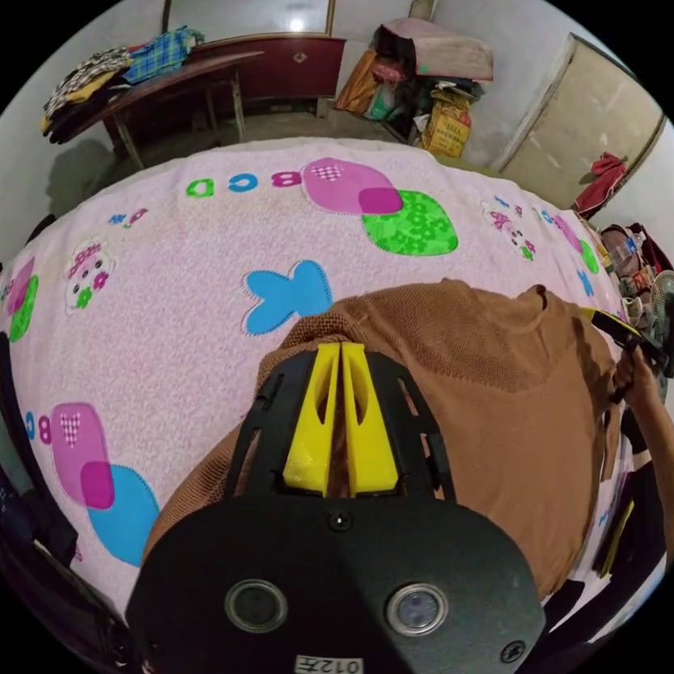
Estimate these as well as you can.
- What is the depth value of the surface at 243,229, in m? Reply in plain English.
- The surface at 243,229 lies at roughly 0.246m from the camera.
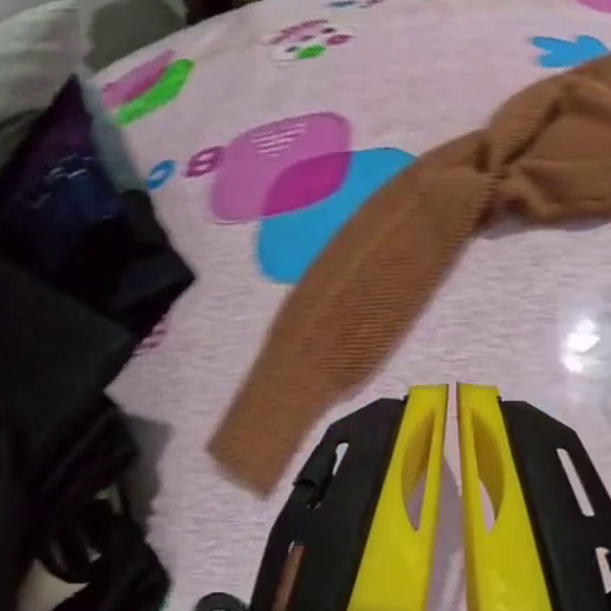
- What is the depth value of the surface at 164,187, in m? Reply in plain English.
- The surface at 164,187 lies at roughly 0.437m from the camera.
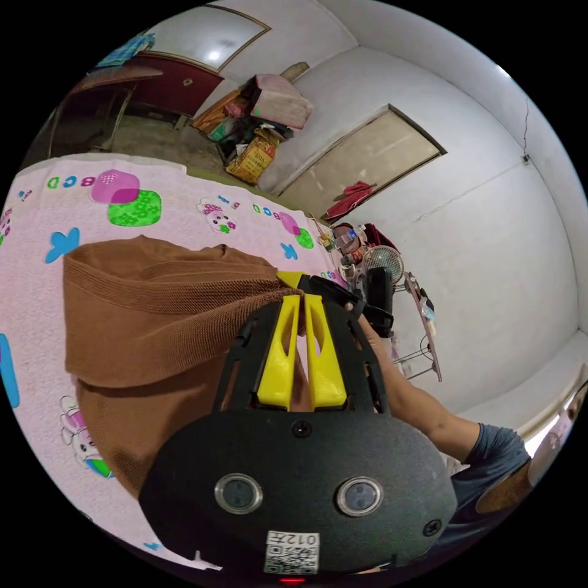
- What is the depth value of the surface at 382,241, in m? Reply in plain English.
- The surface at 382,241 lies at roughly 1.450m from the camera.
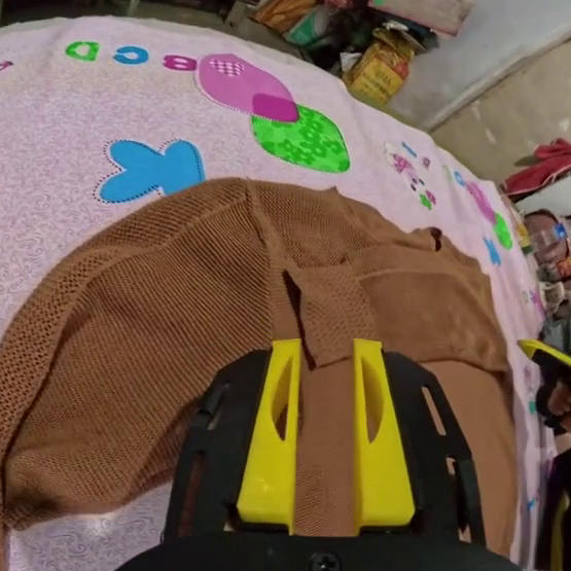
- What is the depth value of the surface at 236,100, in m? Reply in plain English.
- The surface at 236,100 lies at roughly 0.321m from the camera.
